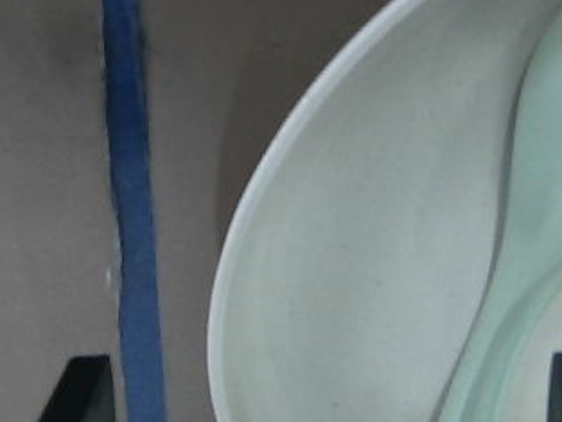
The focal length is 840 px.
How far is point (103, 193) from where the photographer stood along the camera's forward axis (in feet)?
0.60

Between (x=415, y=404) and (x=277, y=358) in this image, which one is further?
(x=415, y=404)

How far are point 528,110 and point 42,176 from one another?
0.10m

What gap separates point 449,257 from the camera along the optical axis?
0.21m

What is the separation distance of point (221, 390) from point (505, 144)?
0.279ft

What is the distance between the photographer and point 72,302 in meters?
0.20

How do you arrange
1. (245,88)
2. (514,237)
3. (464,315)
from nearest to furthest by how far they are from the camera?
1. (245,88)
2. (514,237)
3. (464,315)

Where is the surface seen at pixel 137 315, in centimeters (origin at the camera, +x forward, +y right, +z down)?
(20.1, -3.4, 2.5)

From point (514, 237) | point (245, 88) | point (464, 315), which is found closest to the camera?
point (245, 88)

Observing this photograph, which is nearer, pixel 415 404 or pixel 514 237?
pixel 514 237

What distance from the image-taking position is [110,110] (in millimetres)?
172

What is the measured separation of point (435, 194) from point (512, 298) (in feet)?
0.11

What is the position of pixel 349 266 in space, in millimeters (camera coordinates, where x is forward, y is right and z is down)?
(204, 16, 13)

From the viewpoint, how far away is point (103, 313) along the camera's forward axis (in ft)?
0.65

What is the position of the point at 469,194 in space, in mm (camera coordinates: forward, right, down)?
(200, 45, -4)

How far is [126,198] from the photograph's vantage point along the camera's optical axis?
7.24 inches

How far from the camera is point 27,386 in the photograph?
20.7 cm

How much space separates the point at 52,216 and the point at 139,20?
0.159 ft

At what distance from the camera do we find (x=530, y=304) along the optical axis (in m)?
0.21

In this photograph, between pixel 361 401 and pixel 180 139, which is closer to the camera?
pixel 180 139

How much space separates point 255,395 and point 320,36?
0.281 feet

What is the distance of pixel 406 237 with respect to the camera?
20.2 centimetres
